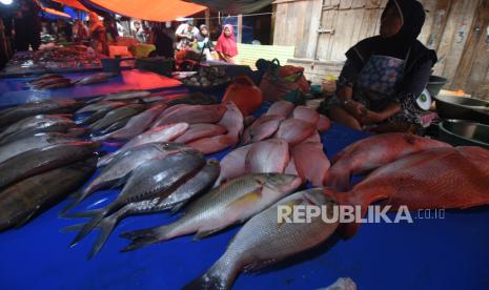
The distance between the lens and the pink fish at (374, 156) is 941 millimetres.
